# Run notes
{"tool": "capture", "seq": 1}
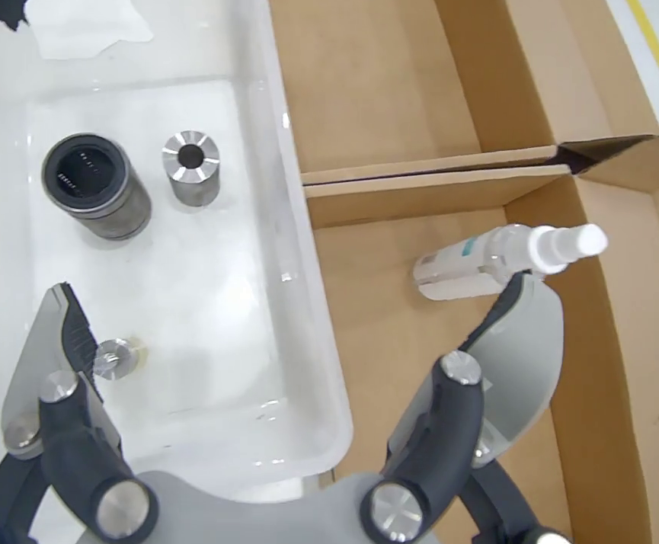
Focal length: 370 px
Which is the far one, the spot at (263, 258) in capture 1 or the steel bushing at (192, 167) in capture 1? The spot at (263, 258) in capture 1.
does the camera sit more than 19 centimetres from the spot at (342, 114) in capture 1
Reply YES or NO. YES.
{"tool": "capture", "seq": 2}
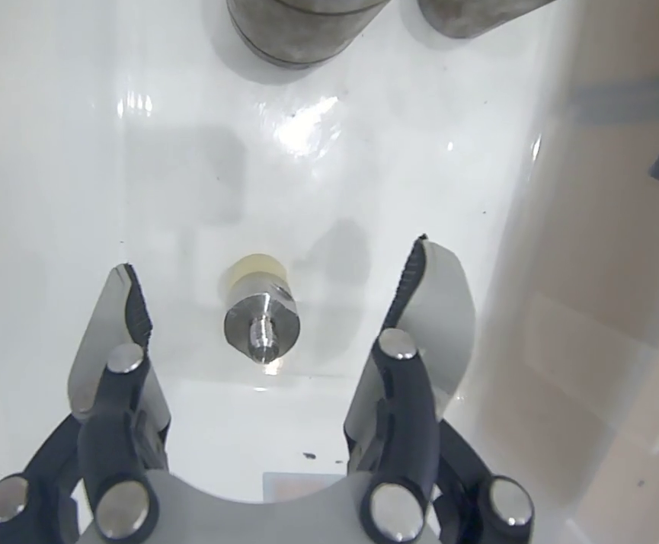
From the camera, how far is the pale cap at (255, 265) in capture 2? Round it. About 15 centimetres.
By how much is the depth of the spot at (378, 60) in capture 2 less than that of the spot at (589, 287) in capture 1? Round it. 15 centimetres.
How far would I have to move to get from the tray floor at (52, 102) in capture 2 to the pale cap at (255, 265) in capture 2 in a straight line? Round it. About 10 centimetres.
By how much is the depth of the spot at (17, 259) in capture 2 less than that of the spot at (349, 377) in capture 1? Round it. 16 centimetres.
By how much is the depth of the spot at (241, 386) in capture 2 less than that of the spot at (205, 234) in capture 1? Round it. 10 centimetres.
